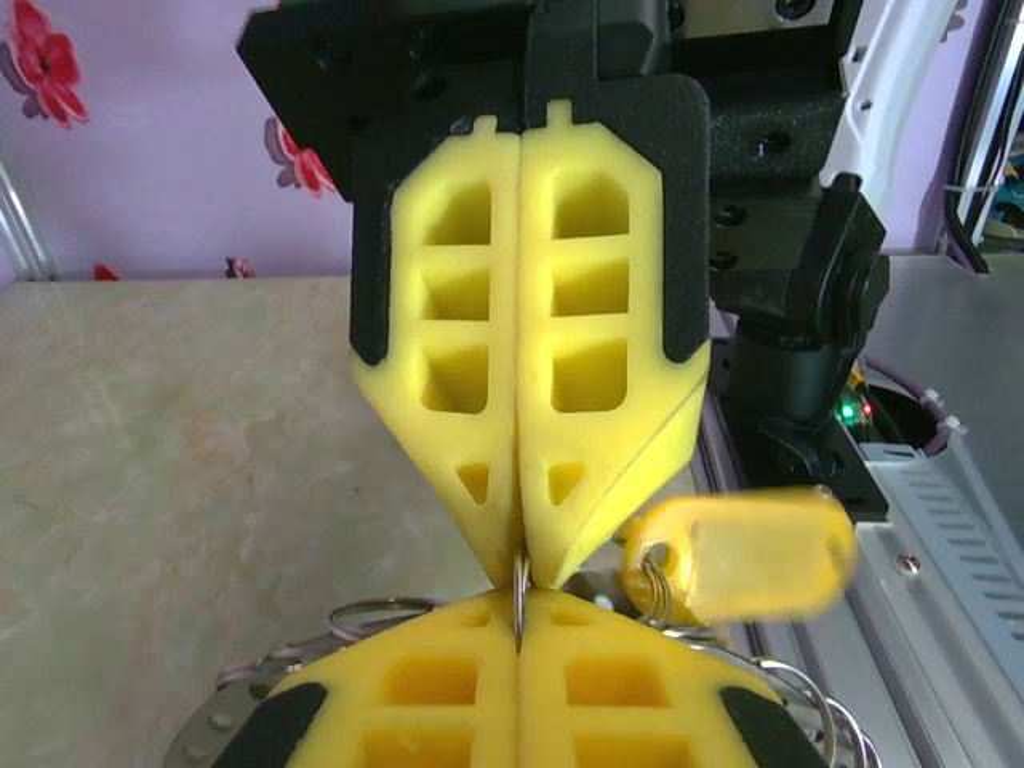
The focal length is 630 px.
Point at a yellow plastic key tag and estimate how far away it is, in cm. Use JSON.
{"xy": [744, 557], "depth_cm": 11.3}
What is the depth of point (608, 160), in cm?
8.8
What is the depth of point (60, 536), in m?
0.352
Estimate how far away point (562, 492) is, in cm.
8.8
